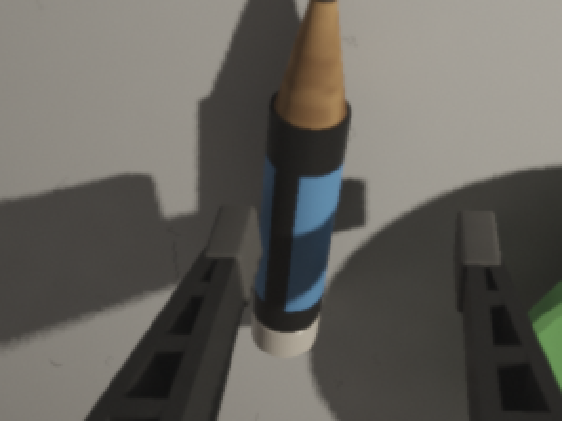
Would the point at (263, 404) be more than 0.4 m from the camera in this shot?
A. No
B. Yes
A.
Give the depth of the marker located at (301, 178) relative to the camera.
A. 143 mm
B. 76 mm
A.
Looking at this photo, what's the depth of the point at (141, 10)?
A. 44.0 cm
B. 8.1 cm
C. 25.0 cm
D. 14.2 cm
D.
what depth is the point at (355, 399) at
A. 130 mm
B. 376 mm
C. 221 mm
C.
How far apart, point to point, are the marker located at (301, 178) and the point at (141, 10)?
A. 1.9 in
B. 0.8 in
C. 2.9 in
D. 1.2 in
A.
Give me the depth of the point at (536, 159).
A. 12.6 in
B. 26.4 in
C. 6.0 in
C.
